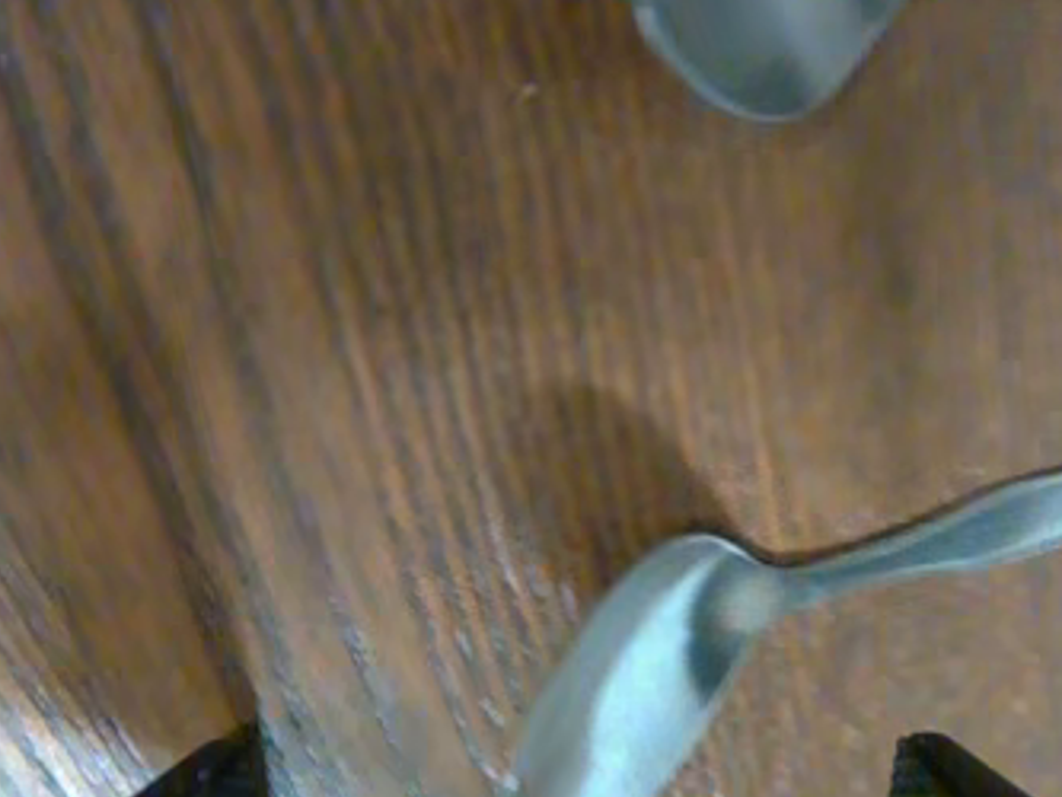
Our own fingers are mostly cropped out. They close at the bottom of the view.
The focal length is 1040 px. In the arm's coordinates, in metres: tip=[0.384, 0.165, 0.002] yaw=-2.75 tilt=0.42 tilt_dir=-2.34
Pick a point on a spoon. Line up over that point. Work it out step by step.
Spoon: pixel (684, 616)
Where the gripper would land: (521, 709)
Gap right in the picture ≈ 0.018 m
Gap up in the picture ≈ 0.008 m
Picture right, in the arm's axes = (cos(yaw), sin(yaw)) = (cos(-2.75), sin(-2.75)) = (-0.924, -0.382)
Picture up, in the arm's axes = (-sin(yaw), cos(yaw)) = (0.382, -0.924)
Move = gap right * picture right + gap up * picture up = 0.018 * (-0.924, -0.382) + 0.008 * (0.382, -0.924) = (-0.014, -0.014) m
New position = tip + move = (0.384, 0.165) + (-0.014, -0.014) = (0.370, 0.151) m
Distance to move = sqrt((-0.014)^2 + (-0.014)^2) = 0.01980 m
Lined up before moving (within 0.02 m)? 0.01980 < 0.02, so yes
